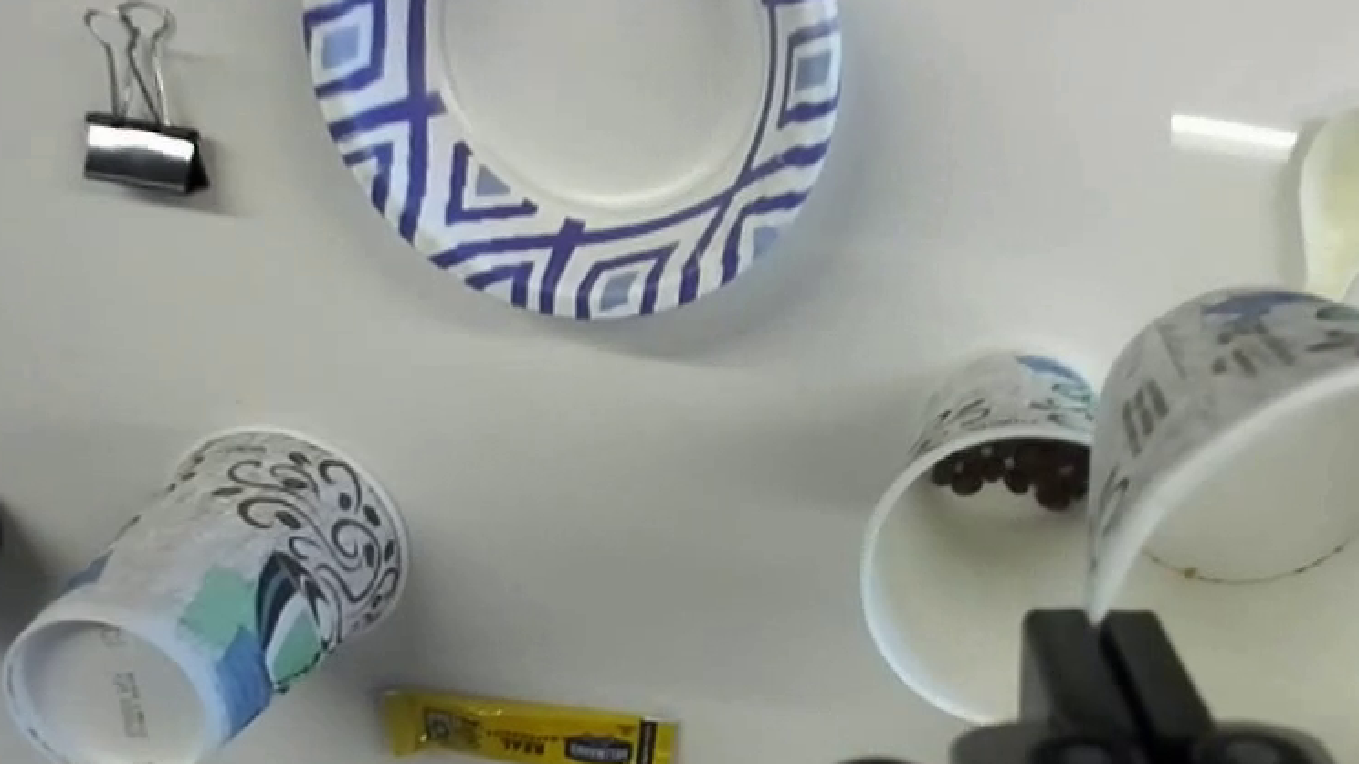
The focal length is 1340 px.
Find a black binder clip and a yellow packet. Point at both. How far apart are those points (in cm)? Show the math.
Black binder clip: at (139, 147), depth ≈ 41.7 cm
Yellow packet: at (578, 741), depth ≈ 50.8 cm
Offset in the image plane ≈ 23.1 cm
Depth offset = 50.8 - 41.7 = 9.1 cm
Distance = √(offset in the image plane² + depth offset²) = √(23.1² + 9.1²) = 24.8 cm
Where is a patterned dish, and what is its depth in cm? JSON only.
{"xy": [578, 262], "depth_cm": 40.7}
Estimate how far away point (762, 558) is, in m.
0.48
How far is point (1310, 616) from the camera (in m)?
0.25
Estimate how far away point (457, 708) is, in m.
0.51
